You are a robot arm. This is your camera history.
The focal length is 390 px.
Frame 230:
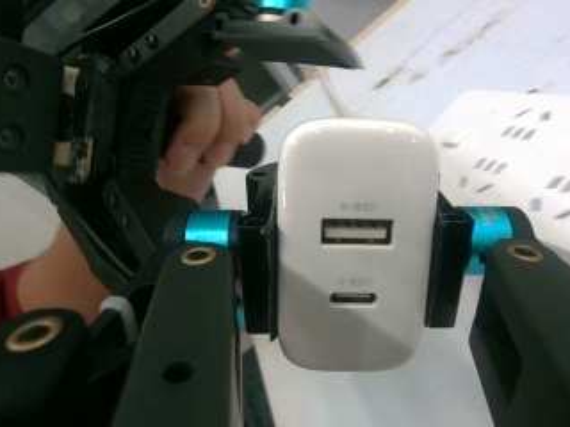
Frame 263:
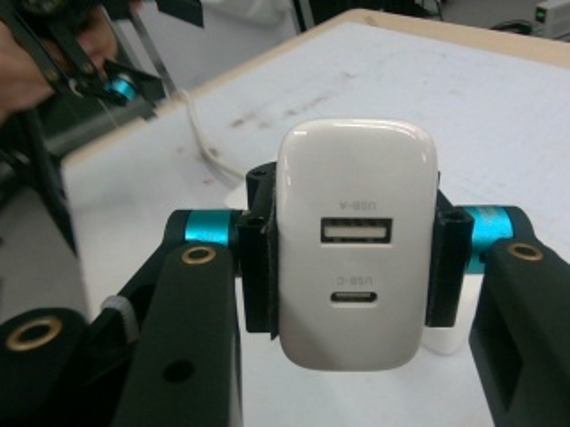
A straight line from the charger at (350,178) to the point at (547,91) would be 380 mm long.
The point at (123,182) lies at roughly 472 mm from the camera.
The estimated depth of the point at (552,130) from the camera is 318 mm.
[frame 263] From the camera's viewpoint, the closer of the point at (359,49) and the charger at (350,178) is the charger at (350,178).
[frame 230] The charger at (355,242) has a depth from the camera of 89 mm.
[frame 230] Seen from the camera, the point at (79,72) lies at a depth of 152 mm.
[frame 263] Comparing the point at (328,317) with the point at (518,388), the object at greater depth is the point at (328,317).
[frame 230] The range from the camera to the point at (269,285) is 92 mm.
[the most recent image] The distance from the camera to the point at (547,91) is 358 mm.
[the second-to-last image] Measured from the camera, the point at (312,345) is 95 mm away.
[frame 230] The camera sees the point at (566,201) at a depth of 160 mm.
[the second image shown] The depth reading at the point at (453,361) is 213 mm.
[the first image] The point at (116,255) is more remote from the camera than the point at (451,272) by 61 mm.
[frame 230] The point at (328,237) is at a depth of 90 mm.
